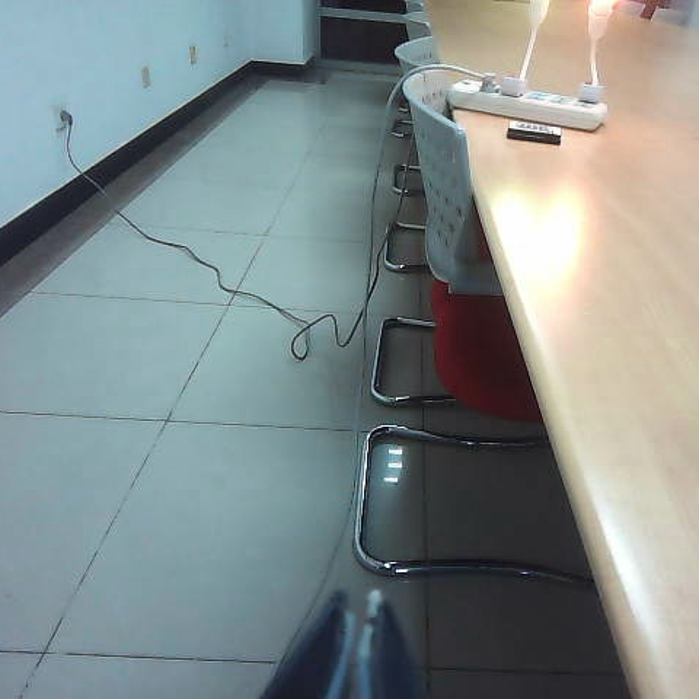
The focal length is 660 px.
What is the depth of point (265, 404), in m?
1.687
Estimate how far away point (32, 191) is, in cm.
238.0
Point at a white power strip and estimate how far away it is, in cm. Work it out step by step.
Pixel: (559, 109)
Opposite edges: (451, 91), (604, 118)
Size in pixels = √((604 - 451)² + (118 - 91)²) = 155 px
Actual size ≈ 27.5 cm
Depth = focal length × actual size / size in pixels = 660 × 27.5 / 155 = 117.1 cm
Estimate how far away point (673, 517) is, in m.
0.319
